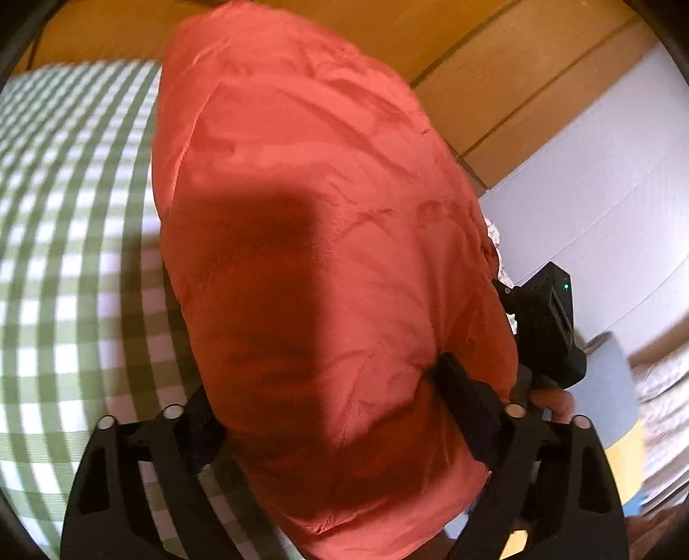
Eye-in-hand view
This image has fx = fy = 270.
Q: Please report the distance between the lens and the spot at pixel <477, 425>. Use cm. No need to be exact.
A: 8cm
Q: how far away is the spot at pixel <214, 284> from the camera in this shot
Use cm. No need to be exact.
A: 7cm
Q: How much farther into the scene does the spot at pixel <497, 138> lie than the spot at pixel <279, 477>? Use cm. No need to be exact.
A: 69cm
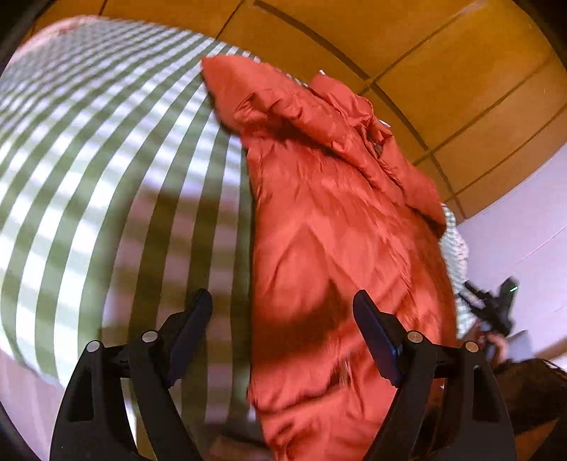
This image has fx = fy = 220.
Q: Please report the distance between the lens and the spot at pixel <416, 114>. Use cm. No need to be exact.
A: 50cm
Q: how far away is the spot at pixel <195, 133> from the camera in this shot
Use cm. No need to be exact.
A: 19cm
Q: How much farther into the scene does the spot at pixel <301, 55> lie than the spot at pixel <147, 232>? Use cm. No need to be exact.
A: 26cm
